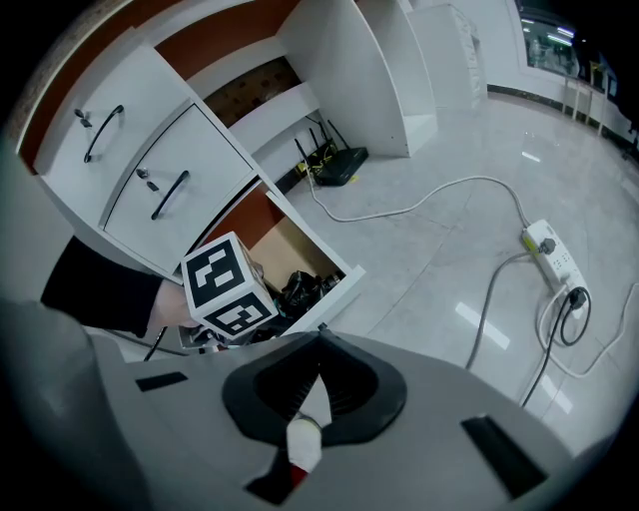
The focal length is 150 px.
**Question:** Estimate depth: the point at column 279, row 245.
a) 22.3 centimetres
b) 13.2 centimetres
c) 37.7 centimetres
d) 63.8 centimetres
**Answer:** c) 37.7 centimetres

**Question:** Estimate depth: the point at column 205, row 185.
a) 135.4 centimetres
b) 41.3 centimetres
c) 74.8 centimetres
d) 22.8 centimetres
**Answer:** d) 22.8 centimetres

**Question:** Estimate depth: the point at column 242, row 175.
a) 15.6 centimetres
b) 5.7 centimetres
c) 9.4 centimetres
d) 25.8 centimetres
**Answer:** d) 25.8 centimetres

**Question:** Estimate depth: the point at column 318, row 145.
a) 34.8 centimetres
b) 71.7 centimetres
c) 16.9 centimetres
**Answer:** b) 71.7 centimetres

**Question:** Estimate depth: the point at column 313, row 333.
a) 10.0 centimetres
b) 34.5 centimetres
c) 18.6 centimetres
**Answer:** a) 10.0 centimetres

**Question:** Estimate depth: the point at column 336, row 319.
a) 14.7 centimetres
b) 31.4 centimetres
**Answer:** b) 31.4 centimetres

